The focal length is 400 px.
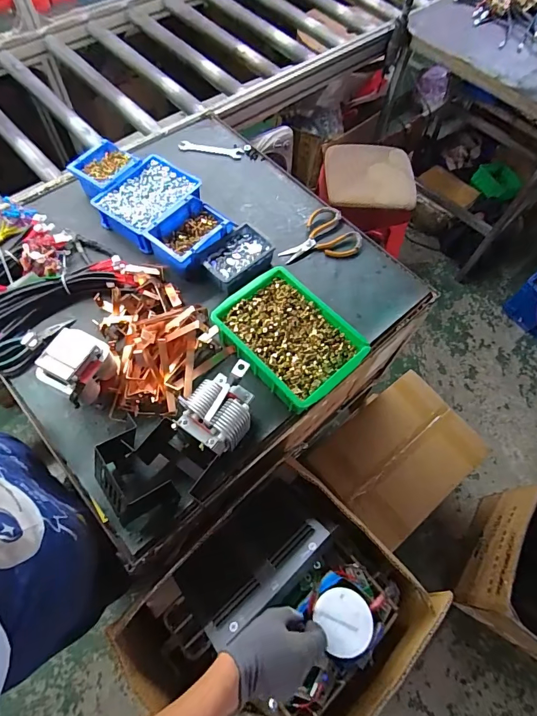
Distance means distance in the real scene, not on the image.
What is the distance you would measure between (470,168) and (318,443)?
1508 millimetres

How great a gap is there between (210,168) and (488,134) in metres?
1.541

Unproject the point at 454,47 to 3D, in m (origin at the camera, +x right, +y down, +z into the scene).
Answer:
(0.594, -0.991, 1.272)

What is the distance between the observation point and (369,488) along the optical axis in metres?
1.094

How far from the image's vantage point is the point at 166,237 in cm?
82.4

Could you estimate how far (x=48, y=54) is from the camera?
4.095ft

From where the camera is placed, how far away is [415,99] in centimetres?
215.5

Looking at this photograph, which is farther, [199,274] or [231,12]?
[231,12]

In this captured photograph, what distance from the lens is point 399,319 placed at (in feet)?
2.639

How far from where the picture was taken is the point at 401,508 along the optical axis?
106.9cm

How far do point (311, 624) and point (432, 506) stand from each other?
25.15 inches

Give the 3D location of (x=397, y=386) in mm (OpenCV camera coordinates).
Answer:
(394, 87, 1221)

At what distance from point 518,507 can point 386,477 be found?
365mm

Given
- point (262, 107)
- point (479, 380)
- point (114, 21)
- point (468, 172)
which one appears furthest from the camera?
point (468, 172)

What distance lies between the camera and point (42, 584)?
47.7 cm

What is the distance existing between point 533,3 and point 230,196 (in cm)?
125.9

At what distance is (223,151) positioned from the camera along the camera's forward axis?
1.002m

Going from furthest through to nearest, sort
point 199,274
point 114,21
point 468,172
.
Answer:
point 468,172 → point 114,21 → point 199,274

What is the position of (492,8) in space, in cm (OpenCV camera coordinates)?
(74.3, -115.8, 132.0)

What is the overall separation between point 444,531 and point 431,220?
124.8 cm

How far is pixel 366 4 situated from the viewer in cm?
135.9

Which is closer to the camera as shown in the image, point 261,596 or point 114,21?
point 261,596

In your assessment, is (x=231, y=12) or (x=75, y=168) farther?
(x=231, y=12)
